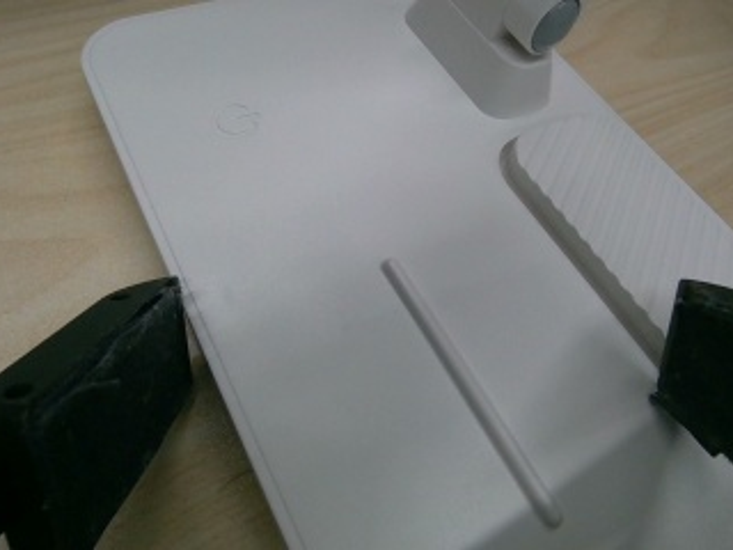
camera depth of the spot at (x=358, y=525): 7.7 centimeters
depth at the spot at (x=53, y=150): 12.0 centimeters
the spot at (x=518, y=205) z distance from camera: 11.3 centimeters
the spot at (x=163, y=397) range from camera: 7.7 centimeters
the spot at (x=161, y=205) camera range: 10.1 centimeters
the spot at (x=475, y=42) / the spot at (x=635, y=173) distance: 5.2 centimeters
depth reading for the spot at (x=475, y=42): 12.6 centimeters
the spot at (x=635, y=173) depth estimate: 11.7 centimeters
